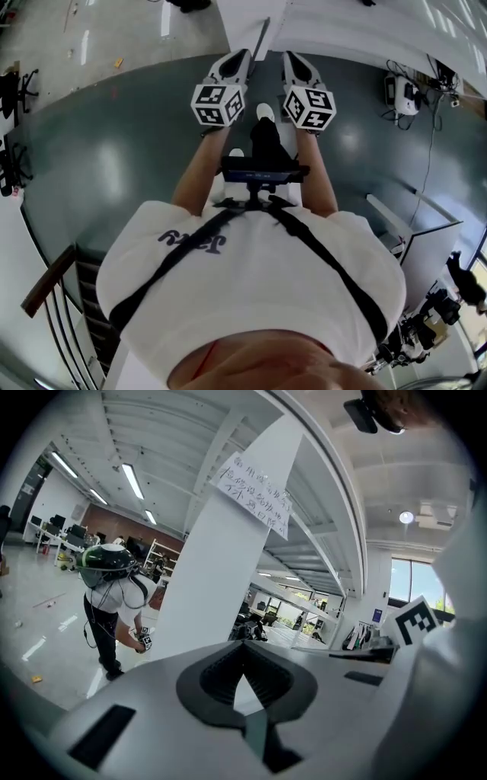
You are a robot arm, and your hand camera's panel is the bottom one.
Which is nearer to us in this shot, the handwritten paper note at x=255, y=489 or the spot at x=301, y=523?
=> The closer one is the handwritten paper note at x=255, y=489.
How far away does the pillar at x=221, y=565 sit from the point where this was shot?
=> Depth: 0.300 m.
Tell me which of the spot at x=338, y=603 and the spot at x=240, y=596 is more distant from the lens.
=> The spot at x=338, y=603, by depth.
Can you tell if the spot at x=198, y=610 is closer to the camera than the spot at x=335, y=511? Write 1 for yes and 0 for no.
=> 1
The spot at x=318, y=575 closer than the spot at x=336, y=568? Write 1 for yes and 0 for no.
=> 1
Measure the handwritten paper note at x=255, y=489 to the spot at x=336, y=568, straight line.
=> My estimate is 3.724 m.
